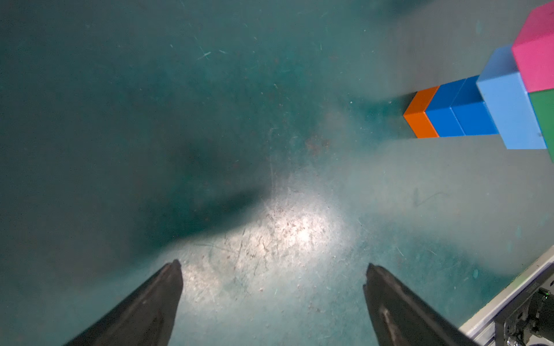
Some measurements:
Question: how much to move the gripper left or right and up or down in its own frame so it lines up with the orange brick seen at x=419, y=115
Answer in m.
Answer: It's 0.126 m right and 0.050 m up.

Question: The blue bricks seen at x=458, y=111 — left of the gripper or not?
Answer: no

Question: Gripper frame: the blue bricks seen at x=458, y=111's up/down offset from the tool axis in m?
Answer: Just 0.059 m up.

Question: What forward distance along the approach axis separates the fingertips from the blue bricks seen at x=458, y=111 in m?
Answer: About 0.083 m.

